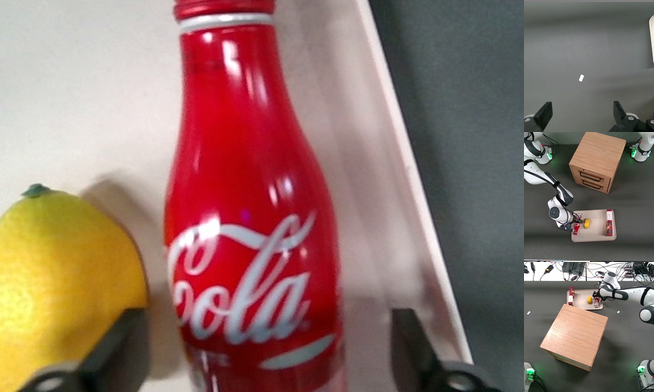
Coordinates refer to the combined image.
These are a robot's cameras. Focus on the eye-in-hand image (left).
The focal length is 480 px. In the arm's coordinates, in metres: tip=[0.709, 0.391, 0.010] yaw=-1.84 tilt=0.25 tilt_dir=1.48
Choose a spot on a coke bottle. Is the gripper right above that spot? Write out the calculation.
Coke bottle: pixel (251, 271)
Going straight down, the gripper lands at: (264, 323)
Offset right in the image ≈ 0.007 m (measured in the arm's xy plane; from this camera angle, the point appears left of the landing spot)
Offset up in the image ≈ 0.029 m
Image right, in the arm's axes = (cos(yaw), sin(yaw)) = (cos(-1.84), sin(-1.84)) = (-0.266, -0.964)
Image up, in the arm's axes = (-sin(yaw), cos(yaw)) = (0.964, -0.266)
Move = offset right * image right + offset up * image up = 0.007 * (-0.266, -0.964) + 0.029 * (0.964, -0.266) = (0.026, -0.014) m
New position = tip + move = (0.709, 0.391) + (0.026, -0.014) = (0.735, 0.377) m
Distance to move = sqrt(0.026^2 + (-0.014)^2) = 0.030 m
Lined up (within 0.02 m)? 0.030 >= 0.02, so no
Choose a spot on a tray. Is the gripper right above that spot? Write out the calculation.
Tray: pixel (40, 49)
Going straight down, the gripper lands at: (264, 323)
Offset right in the image ≈ -0.095 m
Offset up in the image ≈ 0.092 m
Image right, in the arm's axes = (cos(yaw), sin(yaw)) = (cos(-1.84), sin(-1.84)) = (-0.266, -0.964)
Image up, in the arm's axes = (-sin(yaw), cos(yaw)) = (0.964, -0.266)
Move = offset right * image right + offset up * image up = -0.095 * (-0.266, -0.964) + 0.092 * (0.964, -0.266) = (0.114, 0.067) m
New position = tip + move = (0.709, 0.391) + (0.114, 0.067) = (0.823, 0.458) m
Distance to move = sqrt(0.114^2 + 0.067^2) = 0.132 m
Lined up (within 0.02 m)? 0.132 >= 0.02, so no
